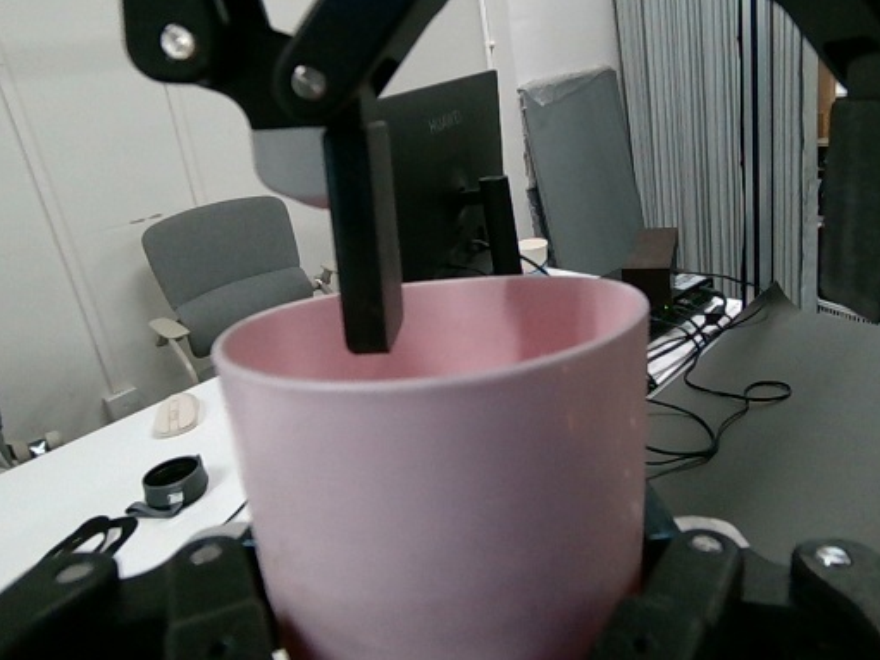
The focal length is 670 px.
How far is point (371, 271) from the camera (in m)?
0.117
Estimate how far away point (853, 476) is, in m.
0.736
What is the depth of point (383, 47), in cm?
10.6
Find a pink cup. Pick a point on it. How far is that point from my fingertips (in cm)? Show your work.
Where the fingertips would meet: at (476, 506), depth ≈ 16.4 cm
Pink cup: at (446, 486), depth ≈ 8.4 cm
Ahead = object depth - fingertip depth = 8.4 - 16.4 = -8.0 cm
Right of the fingertips ≈ 0.1 cm
Down from the fingertips ≈ -3.3 cm
Total distance = sqrt(ahead^2 + right^2 + down^2) = sqrt((-8.0)^2 + 0.1^2 + (-3.3)^2) = 8.7 cm
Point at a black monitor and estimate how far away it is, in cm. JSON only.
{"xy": [453, 204], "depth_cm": 95.0}
